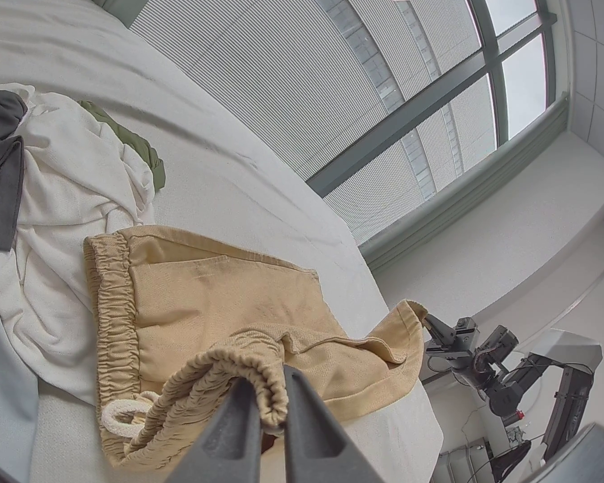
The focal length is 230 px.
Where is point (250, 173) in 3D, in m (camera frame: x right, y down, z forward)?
(-0.135, -0.185, 0.604)

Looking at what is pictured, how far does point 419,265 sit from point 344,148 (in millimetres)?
1248

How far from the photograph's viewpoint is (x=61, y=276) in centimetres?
10.6

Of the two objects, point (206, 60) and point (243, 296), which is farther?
point (206, 60)

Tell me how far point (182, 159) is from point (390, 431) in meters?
0.714

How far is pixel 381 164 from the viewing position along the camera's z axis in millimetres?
1490

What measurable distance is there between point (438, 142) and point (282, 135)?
43.27 inches

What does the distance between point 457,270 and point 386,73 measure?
62.56 inches

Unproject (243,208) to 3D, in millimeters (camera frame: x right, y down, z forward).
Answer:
(-118, -69, 460)

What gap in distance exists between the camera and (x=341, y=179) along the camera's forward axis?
1453mm

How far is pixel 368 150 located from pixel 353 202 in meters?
0.404

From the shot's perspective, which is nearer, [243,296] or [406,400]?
[243,296]

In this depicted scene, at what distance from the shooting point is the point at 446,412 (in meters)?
1.823

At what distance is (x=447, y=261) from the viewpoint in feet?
6.199

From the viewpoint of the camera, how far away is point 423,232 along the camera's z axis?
1942mm

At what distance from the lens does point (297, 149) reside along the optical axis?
1341 millimetres

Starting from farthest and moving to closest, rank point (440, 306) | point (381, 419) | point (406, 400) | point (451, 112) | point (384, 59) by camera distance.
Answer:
1. point (440, 306)
2. point (451, 112)
3. point (384, 59)
4. point (406, 400)
5. point (381, 419)

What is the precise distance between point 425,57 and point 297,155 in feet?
3.294

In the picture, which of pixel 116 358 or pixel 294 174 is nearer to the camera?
pixel 116 358

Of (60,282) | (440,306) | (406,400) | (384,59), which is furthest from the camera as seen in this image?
(440,306)

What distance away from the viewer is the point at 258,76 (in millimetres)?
979

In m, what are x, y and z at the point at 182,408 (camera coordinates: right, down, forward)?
(-0.049, 0.072, 0.077)

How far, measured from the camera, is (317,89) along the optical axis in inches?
44.16
